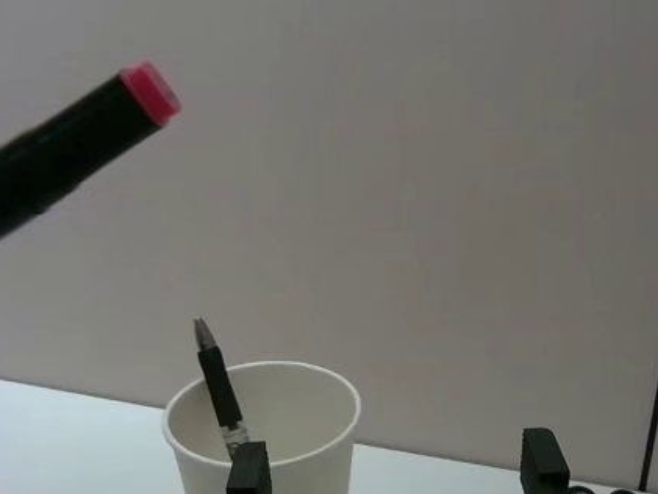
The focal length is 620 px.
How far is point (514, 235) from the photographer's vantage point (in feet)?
1.185

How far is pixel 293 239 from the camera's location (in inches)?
16.39

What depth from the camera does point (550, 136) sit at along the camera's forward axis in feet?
1.108

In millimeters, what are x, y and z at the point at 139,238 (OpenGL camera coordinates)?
(-136, 6, -460)

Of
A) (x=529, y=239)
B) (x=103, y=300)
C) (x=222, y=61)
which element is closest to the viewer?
(x=529, y=239)

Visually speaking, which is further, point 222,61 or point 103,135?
point 222,61

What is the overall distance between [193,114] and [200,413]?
199 mm

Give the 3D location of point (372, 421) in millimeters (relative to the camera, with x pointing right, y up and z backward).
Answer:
(32, -126, -438)

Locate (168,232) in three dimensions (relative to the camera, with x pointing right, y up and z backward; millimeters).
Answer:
(-113, 10, -449)

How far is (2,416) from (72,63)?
0.895 feet

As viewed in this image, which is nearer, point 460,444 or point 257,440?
point 257,440

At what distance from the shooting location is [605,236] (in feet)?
1.124

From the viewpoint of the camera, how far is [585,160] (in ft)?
1.099

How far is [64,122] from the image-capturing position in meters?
0.134

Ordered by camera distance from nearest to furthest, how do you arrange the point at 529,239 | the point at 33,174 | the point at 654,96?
the point at 33,174 < the point at 654,96 < the point at 529,239

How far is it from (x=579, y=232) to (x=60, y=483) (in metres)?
0.364

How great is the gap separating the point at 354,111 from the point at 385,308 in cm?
12.9

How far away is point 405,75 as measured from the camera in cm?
35.7

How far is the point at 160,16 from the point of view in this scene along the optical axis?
400 millimetres

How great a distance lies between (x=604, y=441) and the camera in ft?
1.245

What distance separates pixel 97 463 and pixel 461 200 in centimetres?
30.1

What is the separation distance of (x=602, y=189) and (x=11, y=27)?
39.9 cm

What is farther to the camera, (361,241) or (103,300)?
(103,300)
